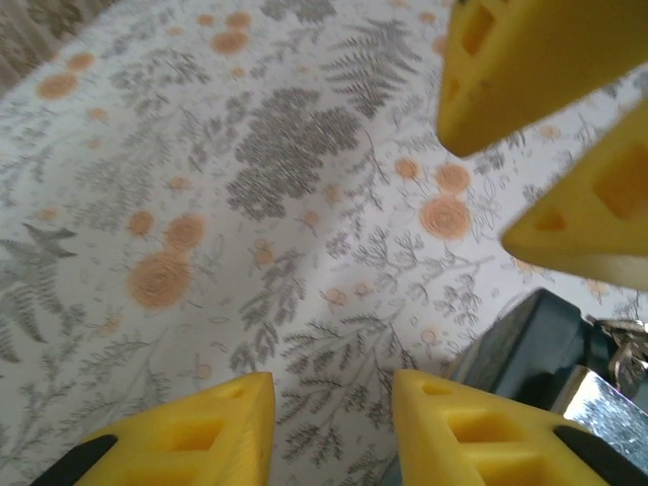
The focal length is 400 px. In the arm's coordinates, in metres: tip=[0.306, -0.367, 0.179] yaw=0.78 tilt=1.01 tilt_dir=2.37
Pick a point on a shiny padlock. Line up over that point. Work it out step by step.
Shiny padlock: pixel (598, 407)
Going straight down, the gripper lands at: (345, 447)
Offset right in the picture ≈ 0.074 m
Offset up in the picture ≈ -0.001 m
Picture right, in the arm's axes = (cos(yaw), sin(yaw)) = (cos(0.78), sin(0.78)) = (0.711, 0.703)
Picture up, in the arm's axes = (-sin(yaw), cos(yaw)) = (-0.703, 0.711)
Move = offset right × picture right + offset up × picture up = 0.074 × (0.711, 0.703) + (-0.001) × (-0.703, 0.711) = (0.053, 0.051) m
Goal = tip + move = (0.306, -0.367) + (0.053, 0.051) = (0.359, -0.316) m
Length of the move = √(0.053² + 0.051²) = 0.074 m
Lined up before the move (within 0.02 m)? 0.074 ≥ 0.02, so no
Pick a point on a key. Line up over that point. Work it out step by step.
Key: pixel (620, 339)
Going straight down, the gripper lands at: (345, 447)
Offset right in the picture ≈ 0.094 m
Offset up in the picture ≈ 0.021 m
Picture right, in the arm's axes = (cos(yaw), sin(yaw)) = (cos(0.78), sin(0.78)) = (0.711, 0.703)
Picture up, in the arm's axes = (-sin(yaw), cos(yaw)) = (-0.703, 0.711)
Move = offset right × picture right + offset up × picture up = 0.094 × (0.711, 0.703) + 0.021 × (-0.703, 0.711) = (0.052, 0.081) m
Goal = tip + move = (0.306, -0.367) + (0.052, 0.081) = (0.358, -0.286) m
Length of the move = √(0.052² + 0.081²) = 0.096 m
Lined up before the move (within 0.02 m)? 0.096 ≥ 0.02, so no
